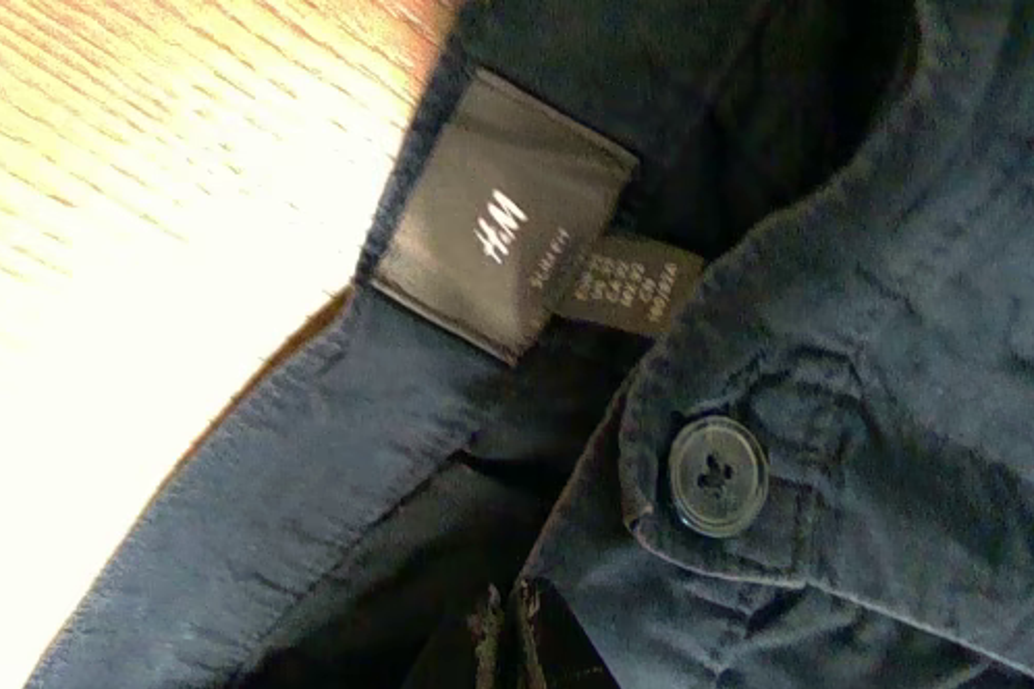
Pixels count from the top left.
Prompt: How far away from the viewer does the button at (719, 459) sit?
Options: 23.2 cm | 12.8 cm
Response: 12.8 cm

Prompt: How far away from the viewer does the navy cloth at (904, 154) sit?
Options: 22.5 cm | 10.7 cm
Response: 10.7 cm

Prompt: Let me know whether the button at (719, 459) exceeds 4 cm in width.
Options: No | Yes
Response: No

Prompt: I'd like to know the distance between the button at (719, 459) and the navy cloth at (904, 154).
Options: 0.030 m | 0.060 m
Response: 0.060 m

